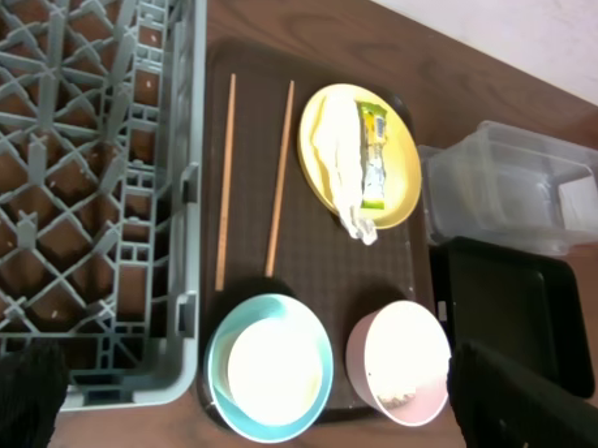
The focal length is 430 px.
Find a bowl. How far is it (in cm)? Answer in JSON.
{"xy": [398, 354], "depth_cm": 45.6}
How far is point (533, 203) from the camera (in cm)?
66.4
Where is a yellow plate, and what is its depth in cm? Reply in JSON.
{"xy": [403, 176], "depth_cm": 54.2}
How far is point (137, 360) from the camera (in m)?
0.34
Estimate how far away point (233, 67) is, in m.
0.48
